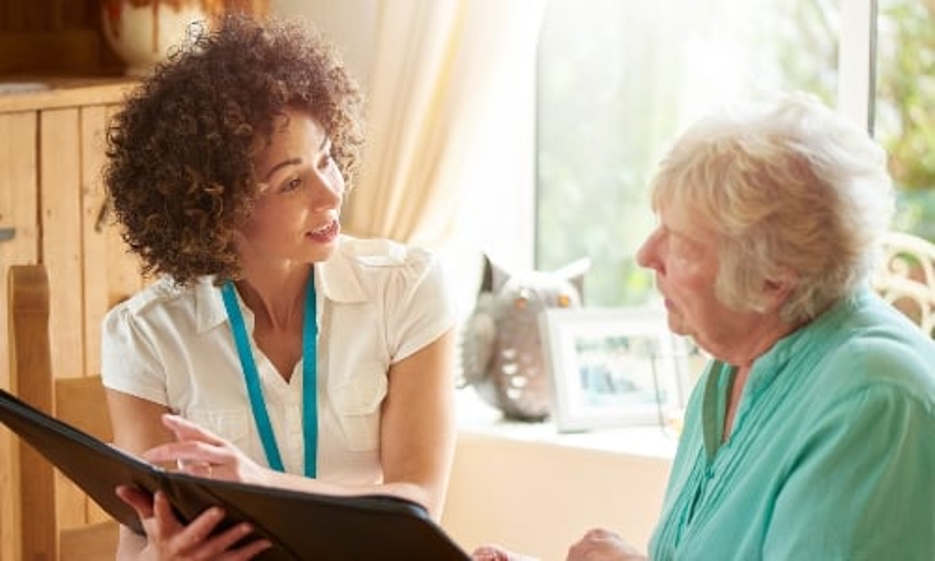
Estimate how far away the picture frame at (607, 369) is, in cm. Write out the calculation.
Opposite edges: (547, 369), (689, 369)
Real size ≈ 27.7 cm
Apparent size = 689 − 547 = 142 px
Focal length ≈ 1740 px
Depth = focal length × real size ÷ apparent size = 1740 × 27.7 ÷ 142 = 339.4 cm
